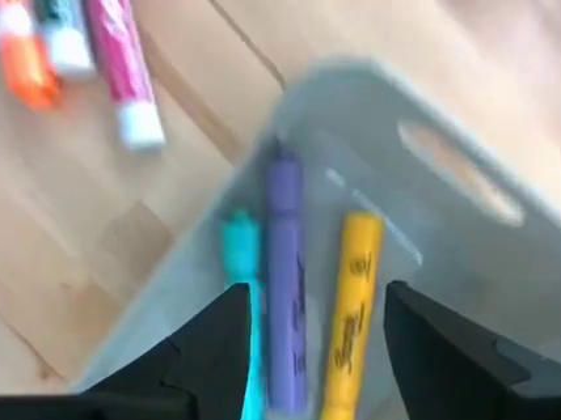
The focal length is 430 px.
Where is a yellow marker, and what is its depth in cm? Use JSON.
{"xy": [363, 224], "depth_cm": 19.2}
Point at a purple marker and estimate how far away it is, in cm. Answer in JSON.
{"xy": [285, 283], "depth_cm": 19.1}
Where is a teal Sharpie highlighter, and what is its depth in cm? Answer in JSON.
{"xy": [241, 228], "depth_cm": 18.1}
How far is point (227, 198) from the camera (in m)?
0.201
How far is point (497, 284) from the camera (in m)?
0.198
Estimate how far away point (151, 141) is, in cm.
19.0
